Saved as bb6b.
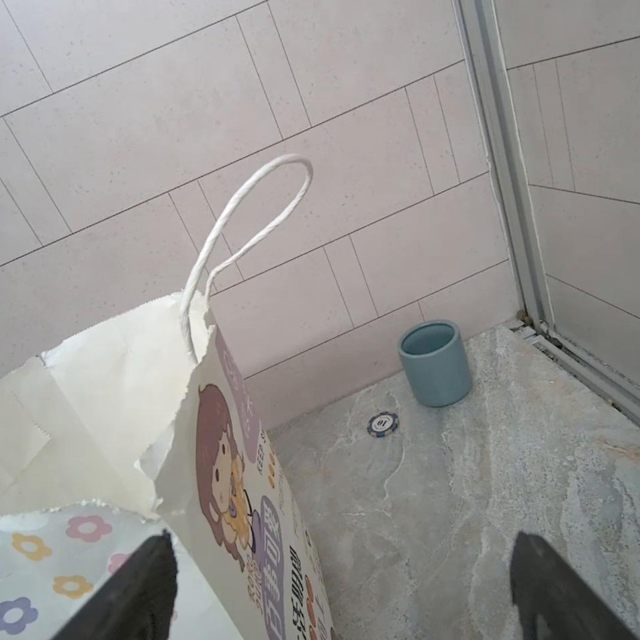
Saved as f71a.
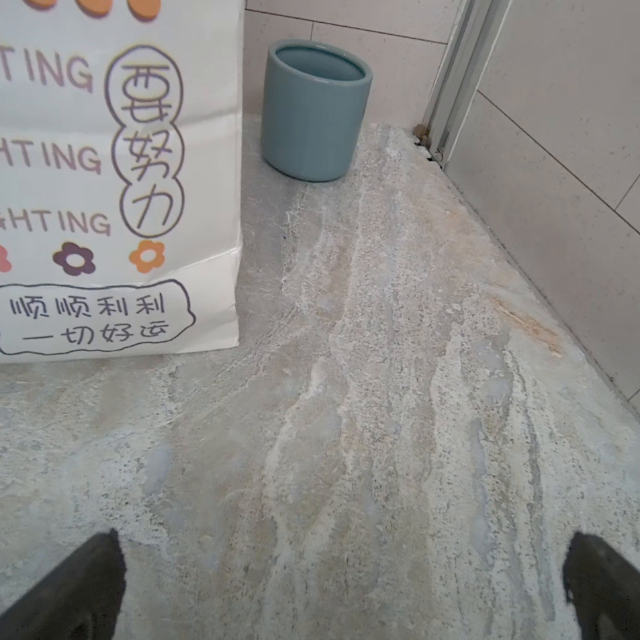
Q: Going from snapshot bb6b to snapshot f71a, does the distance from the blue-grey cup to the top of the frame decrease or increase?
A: decrease
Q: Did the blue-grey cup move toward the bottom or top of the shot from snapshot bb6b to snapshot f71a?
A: top
